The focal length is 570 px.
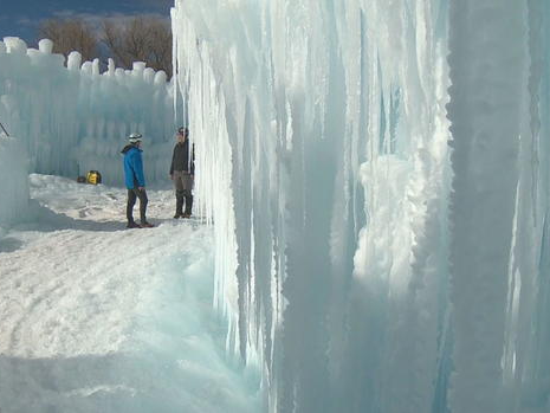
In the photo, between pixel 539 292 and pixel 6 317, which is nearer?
pixel 539 292

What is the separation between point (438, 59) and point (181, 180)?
679 cm

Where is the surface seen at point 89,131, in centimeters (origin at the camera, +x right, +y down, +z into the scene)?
(-435, -174, 1340)

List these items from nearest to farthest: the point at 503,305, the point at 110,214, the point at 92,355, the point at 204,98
the point at 503,305 → the point at 92,355 → the point at 204,98 → the point at 110,214

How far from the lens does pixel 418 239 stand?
6.67 ft

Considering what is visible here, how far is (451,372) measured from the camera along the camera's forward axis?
2.00m

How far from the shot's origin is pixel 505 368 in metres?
2.09

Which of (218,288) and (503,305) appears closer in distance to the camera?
(503,305)

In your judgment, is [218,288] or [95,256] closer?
[218,288]

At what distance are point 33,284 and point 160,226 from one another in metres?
2.82

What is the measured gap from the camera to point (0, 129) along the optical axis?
9829 millimetres

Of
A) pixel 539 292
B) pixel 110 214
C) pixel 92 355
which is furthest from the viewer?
pixel 110 214

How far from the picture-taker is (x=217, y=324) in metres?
4.21

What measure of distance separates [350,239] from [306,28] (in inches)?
35.5

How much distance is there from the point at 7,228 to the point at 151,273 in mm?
3495

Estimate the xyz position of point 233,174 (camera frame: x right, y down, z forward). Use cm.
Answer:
(-20, -15, 274)

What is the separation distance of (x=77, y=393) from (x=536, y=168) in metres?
2.38

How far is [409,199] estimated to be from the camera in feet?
6.94

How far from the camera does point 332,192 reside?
2415 millimetres

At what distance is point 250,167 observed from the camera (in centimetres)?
268

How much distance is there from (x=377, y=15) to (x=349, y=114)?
0.38 metres

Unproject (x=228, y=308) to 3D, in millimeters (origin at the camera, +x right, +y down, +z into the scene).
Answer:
(-313, 691, 3890)

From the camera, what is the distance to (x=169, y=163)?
14094mm
